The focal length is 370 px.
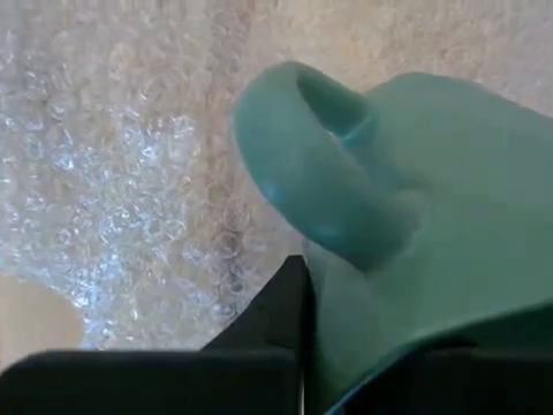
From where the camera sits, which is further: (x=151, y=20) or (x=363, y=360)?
(x=151, y=20)

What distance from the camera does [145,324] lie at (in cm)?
15.9

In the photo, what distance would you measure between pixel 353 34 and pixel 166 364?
0.171 m

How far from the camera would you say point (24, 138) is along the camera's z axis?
162 millimetres

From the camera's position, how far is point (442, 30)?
171 mm

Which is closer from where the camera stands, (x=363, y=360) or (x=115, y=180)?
(x=363, y=360)

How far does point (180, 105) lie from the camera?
0.165m

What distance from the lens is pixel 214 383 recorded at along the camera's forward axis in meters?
0.034

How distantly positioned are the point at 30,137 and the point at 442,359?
179mm

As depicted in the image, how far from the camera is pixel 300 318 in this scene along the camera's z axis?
0.067 meters

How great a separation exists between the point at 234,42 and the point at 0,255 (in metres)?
0.135

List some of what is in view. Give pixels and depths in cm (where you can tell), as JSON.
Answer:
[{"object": "mug", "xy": [470, 208]}, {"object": "bubble wrap", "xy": [100, 161], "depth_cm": 16.2}]

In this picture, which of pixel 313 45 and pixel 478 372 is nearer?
pixel 478 372

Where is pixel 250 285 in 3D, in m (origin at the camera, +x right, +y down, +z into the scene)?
(-0.011, 0.033, 0.160)

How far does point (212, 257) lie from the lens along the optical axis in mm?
161

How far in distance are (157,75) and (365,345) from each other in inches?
5.77

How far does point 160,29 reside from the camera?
0.546ft

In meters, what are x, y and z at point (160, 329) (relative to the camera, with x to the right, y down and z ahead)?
(-0.049, 0.051, 0.159)
